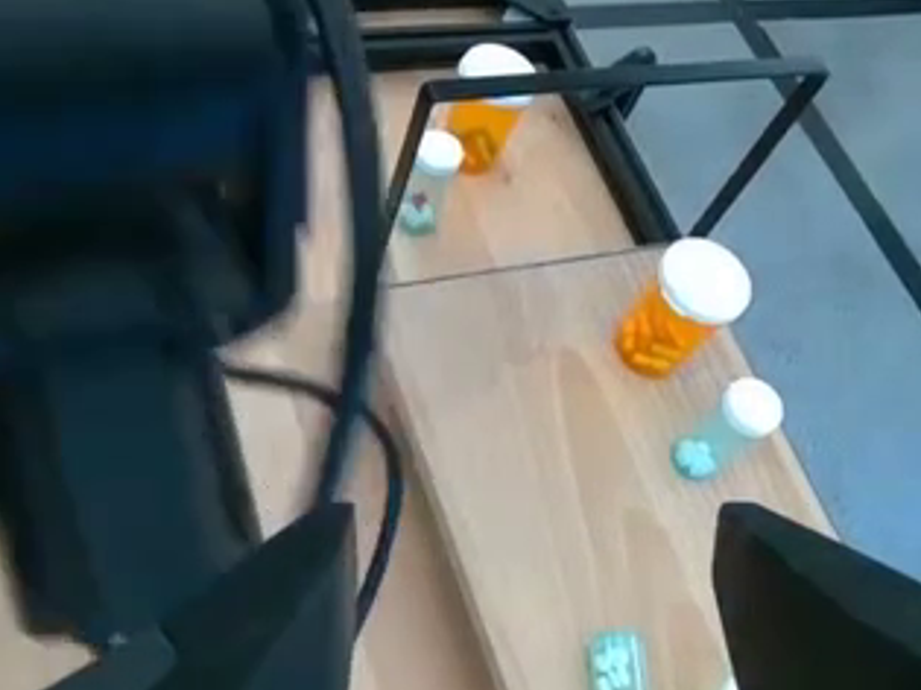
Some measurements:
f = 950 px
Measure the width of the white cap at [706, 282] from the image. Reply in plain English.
Probably around 4.6 cm.
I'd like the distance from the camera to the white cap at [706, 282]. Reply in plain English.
Approximately 44.9 cm.
